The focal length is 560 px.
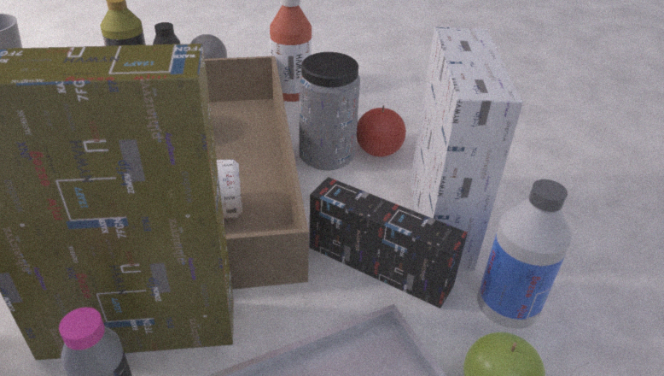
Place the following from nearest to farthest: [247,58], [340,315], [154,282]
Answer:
[154,282] → [340,315] → [247,58]

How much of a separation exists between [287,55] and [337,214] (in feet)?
1.180

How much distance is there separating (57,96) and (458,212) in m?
0.385

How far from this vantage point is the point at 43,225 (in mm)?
416

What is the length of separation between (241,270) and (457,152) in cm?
24.8

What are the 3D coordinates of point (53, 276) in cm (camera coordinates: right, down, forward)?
(-22.8, 7.2, 45.1)

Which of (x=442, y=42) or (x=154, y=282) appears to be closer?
(x=154, y=282)

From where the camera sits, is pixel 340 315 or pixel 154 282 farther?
pixel 340 315

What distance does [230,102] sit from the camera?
0.890 meters

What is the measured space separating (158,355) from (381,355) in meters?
0.213

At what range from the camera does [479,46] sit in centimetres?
57.7

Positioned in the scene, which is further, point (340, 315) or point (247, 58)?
point (247, 58)

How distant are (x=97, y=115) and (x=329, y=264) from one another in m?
0.330

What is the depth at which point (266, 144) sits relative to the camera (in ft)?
2.625

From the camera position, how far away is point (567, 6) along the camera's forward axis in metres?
1.275

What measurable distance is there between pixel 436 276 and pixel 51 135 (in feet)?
1.213

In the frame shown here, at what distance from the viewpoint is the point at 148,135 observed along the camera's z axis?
1.244ft

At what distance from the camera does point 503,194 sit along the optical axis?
735 mm

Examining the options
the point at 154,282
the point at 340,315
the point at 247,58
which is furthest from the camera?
the point at 247,58

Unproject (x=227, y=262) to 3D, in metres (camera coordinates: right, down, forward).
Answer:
(-0.099, 0.070, 0.521)

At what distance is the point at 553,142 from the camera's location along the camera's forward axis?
836mm

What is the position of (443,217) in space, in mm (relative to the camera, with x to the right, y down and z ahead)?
(115, 31, 576)

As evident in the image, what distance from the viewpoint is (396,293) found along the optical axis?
1.955 feet
